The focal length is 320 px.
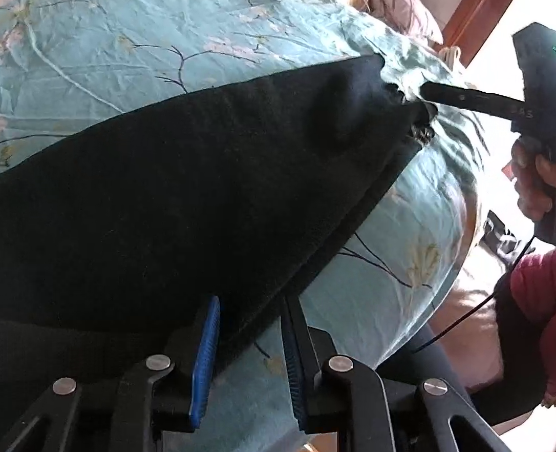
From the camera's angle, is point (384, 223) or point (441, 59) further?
point (441, 59)

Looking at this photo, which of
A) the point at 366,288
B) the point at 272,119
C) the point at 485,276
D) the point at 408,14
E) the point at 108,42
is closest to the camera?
the point at 366,288

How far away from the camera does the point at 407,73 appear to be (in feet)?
1.200

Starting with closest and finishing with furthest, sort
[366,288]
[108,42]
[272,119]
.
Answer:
[366,288]
[272,119]
[108,42]

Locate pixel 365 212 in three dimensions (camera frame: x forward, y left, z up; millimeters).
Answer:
(197, -56, 8)

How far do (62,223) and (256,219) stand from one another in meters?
0.099

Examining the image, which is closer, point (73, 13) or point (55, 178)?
point (55, 178)

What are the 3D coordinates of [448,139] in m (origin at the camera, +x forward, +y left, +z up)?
(0.315, -0.197, 0.097)

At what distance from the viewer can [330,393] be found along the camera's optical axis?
0.071 meters

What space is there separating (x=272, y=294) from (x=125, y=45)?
0.830 feet

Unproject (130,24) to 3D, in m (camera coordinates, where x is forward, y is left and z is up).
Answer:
(0.248, 0.146, 0.207)

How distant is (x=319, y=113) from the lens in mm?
216

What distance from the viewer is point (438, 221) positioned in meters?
0.234

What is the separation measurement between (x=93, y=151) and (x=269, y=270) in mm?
111

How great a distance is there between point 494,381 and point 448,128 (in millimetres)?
893

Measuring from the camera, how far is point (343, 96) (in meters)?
0.229

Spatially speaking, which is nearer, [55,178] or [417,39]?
[55,178]

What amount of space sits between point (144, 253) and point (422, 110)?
26.4cm

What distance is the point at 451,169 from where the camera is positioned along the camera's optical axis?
0.916 feet

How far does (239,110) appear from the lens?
0.189 m

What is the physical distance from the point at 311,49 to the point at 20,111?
0.310 m

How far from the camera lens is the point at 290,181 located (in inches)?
7.16

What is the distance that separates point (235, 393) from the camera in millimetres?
127
